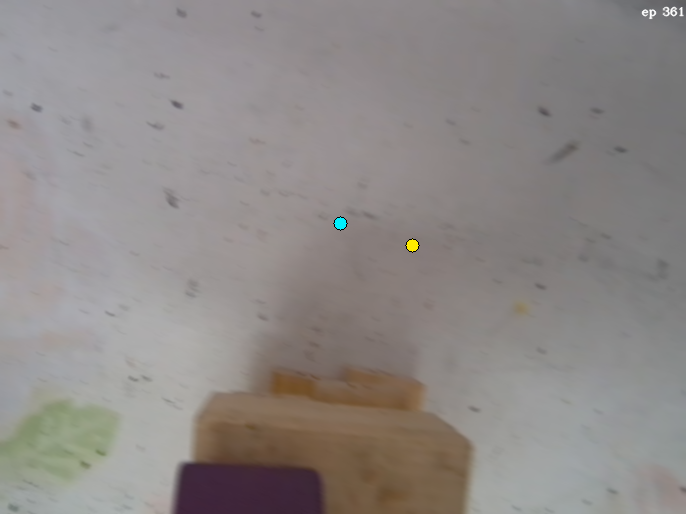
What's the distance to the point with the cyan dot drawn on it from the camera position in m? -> 0.182
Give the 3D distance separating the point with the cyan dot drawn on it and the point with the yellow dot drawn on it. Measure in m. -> 0.026
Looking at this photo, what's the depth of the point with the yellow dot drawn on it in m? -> 0.184
